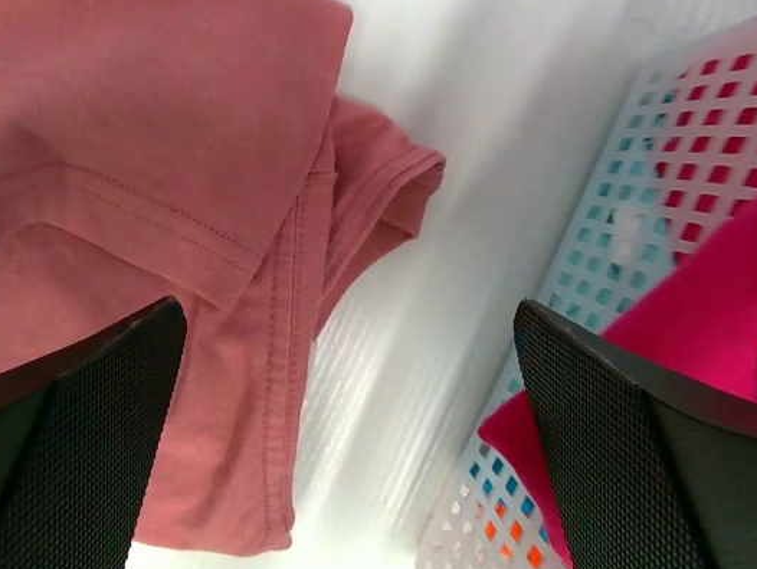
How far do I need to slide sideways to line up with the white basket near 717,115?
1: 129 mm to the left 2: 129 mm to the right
2
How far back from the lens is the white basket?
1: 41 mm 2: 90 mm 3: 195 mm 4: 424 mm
3
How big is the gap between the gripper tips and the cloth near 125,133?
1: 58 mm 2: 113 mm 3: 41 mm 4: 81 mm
4
